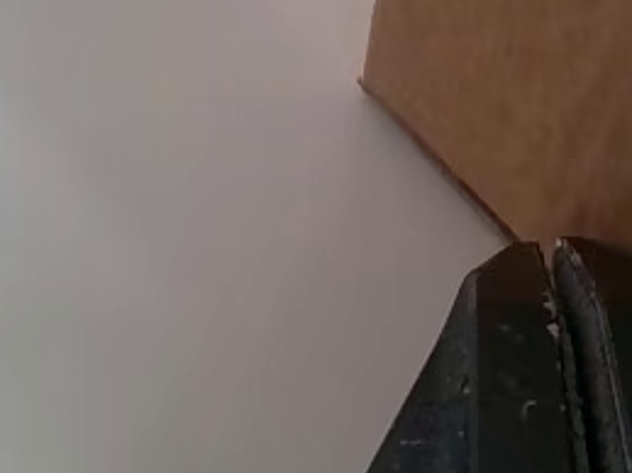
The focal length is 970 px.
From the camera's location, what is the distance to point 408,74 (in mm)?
105

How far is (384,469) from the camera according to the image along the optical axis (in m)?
0.066

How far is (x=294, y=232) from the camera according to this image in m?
0.111

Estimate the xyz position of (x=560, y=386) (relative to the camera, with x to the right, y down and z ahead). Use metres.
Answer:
(0.017, 0.011, 0.066)

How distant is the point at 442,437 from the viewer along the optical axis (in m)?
0.065

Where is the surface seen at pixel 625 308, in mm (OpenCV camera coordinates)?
(23, 5, 71)

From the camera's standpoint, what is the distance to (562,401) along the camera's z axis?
6.6cm

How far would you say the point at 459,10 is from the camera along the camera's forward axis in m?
0.091

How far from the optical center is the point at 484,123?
98 mm

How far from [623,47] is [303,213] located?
48 millimetres

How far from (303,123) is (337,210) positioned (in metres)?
0.012

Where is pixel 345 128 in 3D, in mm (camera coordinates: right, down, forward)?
(4, -13, 118)

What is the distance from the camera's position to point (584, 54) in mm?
78

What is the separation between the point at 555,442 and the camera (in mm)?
63
